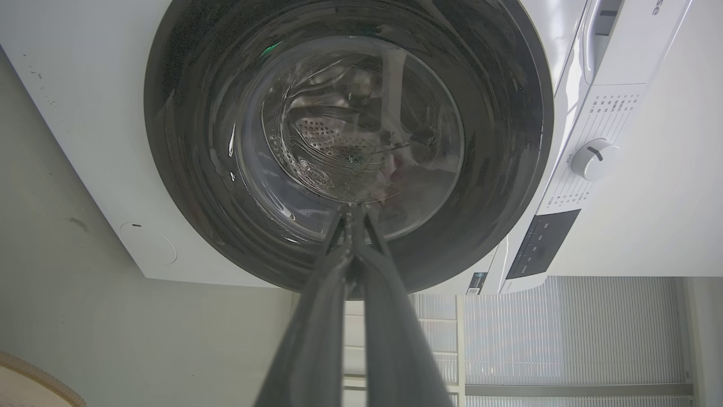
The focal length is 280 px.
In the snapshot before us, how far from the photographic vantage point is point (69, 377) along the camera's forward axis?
1.493 feet

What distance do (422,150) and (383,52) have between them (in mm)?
146

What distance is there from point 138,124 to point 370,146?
1.135 ft

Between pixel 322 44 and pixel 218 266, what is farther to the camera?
pixel 218 266

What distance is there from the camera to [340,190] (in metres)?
0.486

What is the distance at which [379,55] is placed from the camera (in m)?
0.330

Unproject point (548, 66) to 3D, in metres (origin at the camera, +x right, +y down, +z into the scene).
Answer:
(0.187, -0.130, 0.268)

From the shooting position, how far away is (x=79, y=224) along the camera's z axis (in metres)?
0.486

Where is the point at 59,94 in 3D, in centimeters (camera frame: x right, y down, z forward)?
(-44.0, -15.0, 37.4)

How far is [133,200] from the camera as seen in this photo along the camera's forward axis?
47.9 centimetres

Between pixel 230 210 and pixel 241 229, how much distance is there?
3.7 cm

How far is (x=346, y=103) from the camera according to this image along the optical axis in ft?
1.322

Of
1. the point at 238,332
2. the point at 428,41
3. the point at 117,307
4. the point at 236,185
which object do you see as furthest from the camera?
the point at 238,332

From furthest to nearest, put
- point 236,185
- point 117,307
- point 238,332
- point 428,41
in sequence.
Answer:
point 238,332, point 117,307, point 236,185, point 428,41

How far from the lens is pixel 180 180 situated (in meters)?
0.388

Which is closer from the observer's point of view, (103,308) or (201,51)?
(201,51)

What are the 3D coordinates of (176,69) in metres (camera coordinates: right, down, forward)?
(-0.214, -0.148, 0.311)

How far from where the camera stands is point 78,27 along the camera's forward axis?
322 mm

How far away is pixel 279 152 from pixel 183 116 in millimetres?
142

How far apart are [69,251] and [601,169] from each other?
0.880 m

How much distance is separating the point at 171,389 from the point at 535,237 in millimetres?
959

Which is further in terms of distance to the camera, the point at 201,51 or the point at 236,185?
the point at 236,185

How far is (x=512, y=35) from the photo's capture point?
0.883ft
